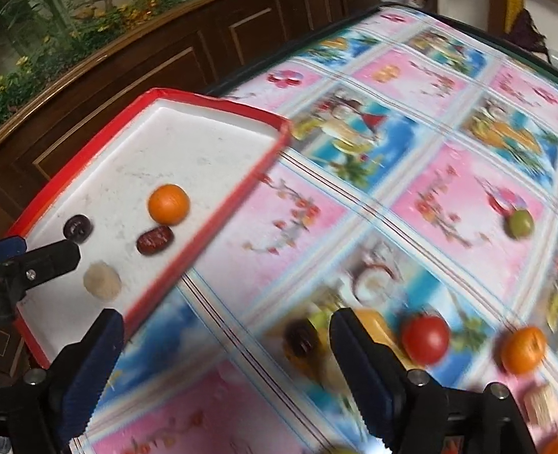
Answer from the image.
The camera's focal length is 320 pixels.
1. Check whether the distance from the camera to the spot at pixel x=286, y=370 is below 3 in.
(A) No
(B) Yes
A
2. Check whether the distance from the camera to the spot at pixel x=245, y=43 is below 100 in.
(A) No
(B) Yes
B
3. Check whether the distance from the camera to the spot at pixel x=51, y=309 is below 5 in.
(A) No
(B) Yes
A
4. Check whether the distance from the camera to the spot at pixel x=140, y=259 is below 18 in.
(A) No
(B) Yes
B
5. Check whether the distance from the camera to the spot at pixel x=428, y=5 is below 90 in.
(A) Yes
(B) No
A
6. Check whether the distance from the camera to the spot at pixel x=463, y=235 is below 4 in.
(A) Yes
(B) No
B
